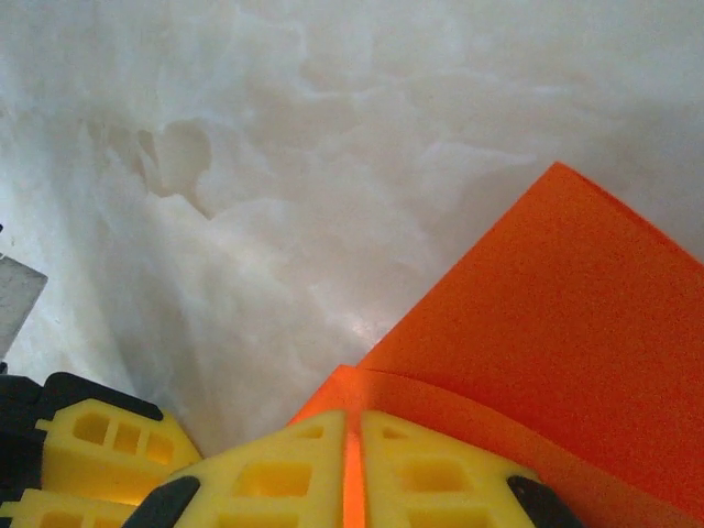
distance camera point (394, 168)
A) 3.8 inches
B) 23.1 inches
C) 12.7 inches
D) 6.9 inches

A

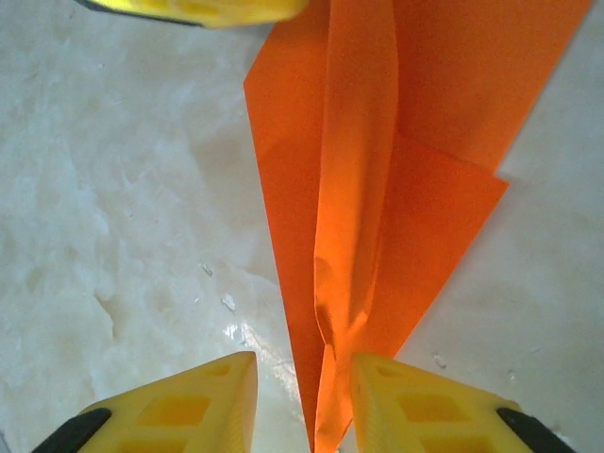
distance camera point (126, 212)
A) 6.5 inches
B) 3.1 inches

A

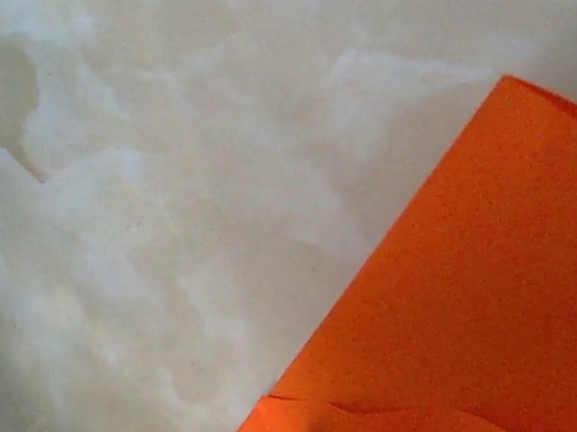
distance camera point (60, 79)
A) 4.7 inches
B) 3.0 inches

A

